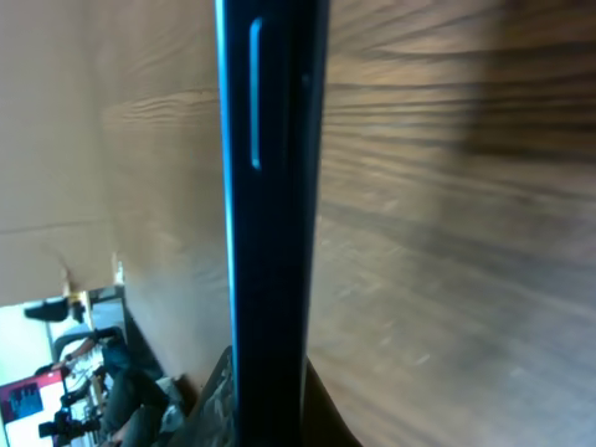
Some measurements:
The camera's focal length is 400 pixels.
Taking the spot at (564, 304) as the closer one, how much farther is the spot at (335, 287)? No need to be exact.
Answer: That's about 10 cm.
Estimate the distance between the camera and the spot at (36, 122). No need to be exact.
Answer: It's roughly 74 cm from the lens.
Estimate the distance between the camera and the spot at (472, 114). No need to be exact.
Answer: That's 14 cm.
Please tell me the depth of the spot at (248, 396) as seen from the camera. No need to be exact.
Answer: 6 cm from the camera.
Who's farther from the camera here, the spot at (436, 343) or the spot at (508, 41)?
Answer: My answer is the spot at (436, 343).
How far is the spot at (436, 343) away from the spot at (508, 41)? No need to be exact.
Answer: The distance is about 12 cm.
